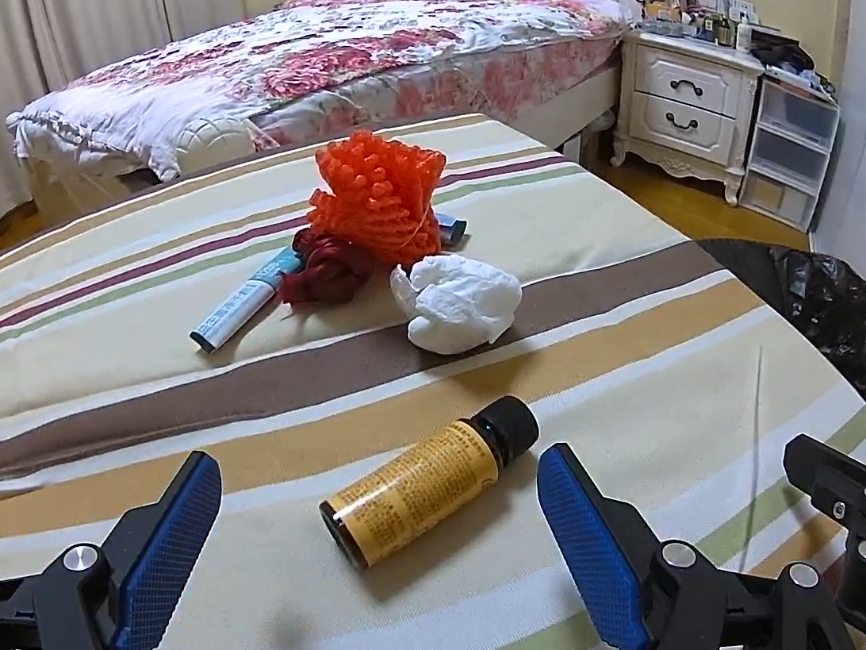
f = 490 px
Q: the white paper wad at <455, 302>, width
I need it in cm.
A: Just about 4.6 cm.
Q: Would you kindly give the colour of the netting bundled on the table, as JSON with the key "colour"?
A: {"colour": "orange-red"}
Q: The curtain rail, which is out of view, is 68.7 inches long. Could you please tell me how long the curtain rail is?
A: 68.7 inches
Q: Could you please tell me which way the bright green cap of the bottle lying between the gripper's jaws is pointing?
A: The cap is black, not green; it points to the upper right.
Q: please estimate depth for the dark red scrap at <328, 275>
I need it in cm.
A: Close to 20.9 cm.
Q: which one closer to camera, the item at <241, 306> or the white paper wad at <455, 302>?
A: The white paper wad is closest.
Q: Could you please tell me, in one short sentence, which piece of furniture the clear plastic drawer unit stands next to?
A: The clear plastic drawer unit stands next to the white bedside cabinet.
